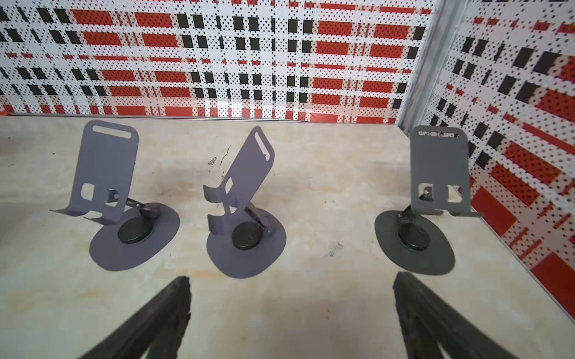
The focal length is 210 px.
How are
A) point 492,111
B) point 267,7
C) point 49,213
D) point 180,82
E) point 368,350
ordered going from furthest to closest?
point 180,82
point 267,7
point 492,111
point 49,213
point 368,350

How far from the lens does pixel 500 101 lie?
0.306 m

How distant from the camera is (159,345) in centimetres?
8.3

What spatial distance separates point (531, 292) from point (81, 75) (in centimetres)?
81.6

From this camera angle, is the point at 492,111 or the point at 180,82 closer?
the point at 492,111

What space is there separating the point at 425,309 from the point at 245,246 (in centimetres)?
18.2

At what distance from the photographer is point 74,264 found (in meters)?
0.217

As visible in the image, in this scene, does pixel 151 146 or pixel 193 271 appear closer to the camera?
pixel 193 271

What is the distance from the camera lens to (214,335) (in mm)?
176

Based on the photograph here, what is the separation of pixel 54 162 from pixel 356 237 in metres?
0.463

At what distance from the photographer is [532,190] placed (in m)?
0.267

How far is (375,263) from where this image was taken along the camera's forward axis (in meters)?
0.223

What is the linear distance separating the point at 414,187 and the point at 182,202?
273 mm

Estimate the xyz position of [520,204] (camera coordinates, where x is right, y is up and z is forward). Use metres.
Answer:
(0.319, -0.032, 0.282)

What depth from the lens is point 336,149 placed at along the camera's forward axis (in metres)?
0.390

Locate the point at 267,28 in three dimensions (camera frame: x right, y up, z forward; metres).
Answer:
(-0.039, 0.289, 0.421)

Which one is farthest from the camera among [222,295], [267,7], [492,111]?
[267,7]

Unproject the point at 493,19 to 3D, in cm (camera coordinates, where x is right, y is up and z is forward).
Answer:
(32.2, 23.4, 31.2)

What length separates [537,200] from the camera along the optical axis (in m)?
0.262

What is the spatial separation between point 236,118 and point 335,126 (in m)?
0.244

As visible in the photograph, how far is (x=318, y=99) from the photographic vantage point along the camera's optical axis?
500 mm

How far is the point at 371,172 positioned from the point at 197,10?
1.428 ft

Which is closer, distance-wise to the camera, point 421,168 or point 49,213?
point 421,168
